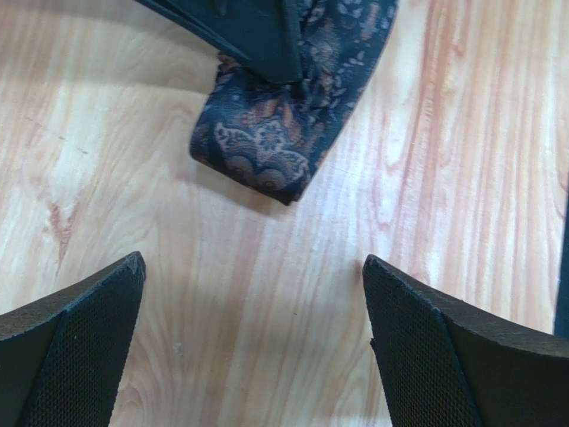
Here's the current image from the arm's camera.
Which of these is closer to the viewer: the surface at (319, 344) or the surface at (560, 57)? The surface at (319, 344).
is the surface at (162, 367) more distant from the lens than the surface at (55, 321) Yes.
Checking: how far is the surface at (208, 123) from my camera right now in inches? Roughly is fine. 6 in.
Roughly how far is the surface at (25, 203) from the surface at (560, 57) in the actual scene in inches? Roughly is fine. 9 in.
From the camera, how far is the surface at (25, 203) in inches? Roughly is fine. 6 in.
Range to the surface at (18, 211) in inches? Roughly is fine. 6 in.
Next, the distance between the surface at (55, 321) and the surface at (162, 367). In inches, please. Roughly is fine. 3 in.
